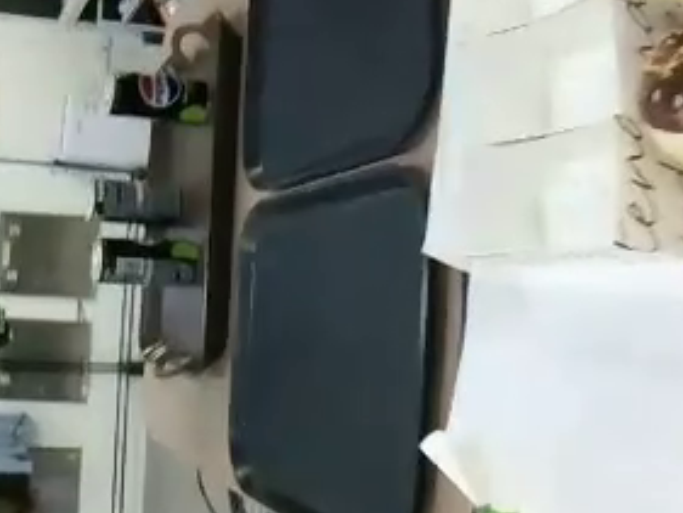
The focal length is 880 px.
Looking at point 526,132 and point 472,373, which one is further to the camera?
point 472,373

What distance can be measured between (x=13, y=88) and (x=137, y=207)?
3.495 metres

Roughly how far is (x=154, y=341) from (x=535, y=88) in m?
0.786

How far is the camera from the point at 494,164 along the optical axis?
0.406 m

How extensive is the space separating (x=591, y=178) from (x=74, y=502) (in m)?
4.280

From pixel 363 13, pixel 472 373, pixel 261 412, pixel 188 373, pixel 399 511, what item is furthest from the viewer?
pixel 188 373

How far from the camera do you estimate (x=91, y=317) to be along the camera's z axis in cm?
425.3

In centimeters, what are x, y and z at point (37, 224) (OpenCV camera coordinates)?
(-149.3, -16.3, 416.3)

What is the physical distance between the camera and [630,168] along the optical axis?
12.72 inches

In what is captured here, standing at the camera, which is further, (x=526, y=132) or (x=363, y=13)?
(x=363, y=13)

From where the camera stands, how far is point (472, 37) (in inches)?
16.66

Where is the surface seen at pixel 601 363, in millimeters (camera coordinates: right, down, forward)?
(117, 46, 381)

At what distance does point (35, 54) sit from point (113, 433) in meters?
1.969

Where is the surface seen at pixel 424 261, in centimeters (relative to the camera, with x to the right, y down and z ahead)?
(5.2, 0.3, 55.2)

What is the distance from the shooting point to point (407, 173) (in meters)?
0.584

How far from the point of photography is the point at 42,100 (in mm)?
4186

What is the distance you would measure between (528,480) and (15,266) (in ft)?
13.388

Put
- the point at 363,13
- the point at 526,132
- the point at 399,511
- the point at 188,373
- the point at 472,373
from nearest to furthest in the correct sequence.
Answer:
the point at 526,132 < the point at 472,373 < the point at 399,511 < the point at 363,13 < the point at 188,373

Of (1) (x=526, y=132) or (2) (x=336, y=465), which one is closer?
(1) (x=526, y=132)

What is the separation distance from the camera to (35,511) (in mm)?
4086

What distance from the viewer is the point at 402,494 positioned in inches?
21.55

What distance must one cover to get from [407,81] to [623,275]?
0.254 metres

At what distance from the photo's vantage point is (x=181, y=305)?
3.266 ft
